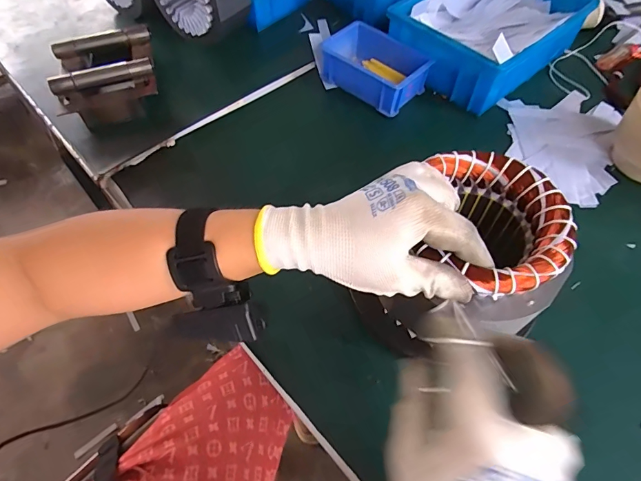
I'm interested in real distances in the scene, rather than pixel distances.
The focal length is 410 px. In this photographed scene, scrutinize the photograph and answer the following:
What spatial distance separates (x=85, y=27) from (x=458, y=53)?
2.138 ft

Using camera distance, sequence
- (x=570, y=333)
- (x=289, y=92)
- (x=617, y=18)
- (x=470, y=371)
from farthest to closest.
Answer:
(x=617, y=18) > (x=289, y=92) > (x=570, y=333) > (x=470, y=371)

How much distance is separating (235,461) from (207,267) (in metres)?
0.35

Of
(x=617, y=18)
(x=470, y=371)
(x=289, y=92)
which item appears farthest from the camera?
(x=617, y=18)

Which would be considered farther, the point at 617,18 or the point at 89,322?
the point at 89,322

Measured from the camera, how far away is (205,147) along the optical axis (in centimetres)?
56.0

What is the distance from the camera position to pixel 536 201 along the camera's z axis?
32.0cm

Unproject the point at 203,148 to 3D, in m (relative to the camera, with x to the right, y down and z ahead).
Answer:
(-0.161, -0.127, 0.559)

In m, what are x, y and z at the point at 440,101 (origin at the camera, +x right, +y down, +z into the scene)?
(0.179, -0.208, 0.608)

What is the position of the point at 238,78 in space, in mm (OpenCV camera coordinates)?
(-124, -246, 615)

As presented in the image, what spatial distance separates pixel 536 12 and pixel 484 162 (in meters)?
0.51

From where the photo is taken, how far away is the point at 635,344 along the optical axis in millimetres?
401

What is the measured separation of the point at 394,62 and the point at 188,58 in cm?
32.8

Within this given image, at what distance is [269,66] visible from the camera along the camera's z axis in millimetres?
629

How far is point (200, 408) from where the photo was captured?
1.791 ft

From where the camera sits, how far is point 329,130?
58.9 centimetres

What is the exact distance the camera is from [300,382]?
1.241ft

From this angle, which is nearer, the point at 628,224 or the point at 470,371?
the point at 470,371

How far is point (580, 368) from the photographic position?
1.297 feet

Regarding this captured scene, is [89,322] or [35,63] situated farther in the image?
[89,322]

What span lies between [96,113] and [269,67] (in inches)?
10.14

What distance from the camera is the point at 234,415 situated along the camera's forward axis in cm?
54.9

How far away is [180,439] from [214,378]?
0.09m
